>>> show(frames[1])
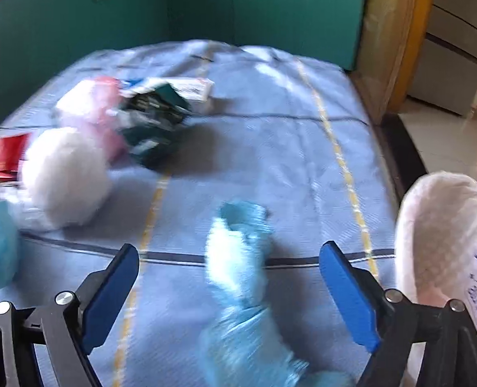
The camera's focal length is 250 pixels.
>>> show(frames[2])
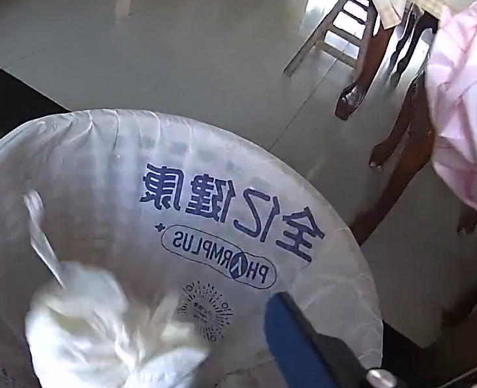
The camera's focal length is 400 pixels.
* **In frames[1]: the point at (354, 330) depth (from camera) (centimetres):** 7.4
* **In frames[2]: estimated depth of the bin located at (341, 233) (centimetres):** 29.3
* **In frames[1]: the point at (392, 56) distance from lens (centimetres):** 89.5
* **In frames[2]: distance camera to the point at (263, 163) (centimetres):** 32.0
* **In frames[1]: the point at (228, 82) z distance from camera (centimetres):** 31.8
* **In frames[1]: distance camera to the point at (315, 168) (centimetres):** 21.5
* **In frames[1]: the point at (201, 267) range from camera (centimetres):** 15.4
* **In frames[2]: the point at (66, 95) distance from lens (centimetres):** 104.9
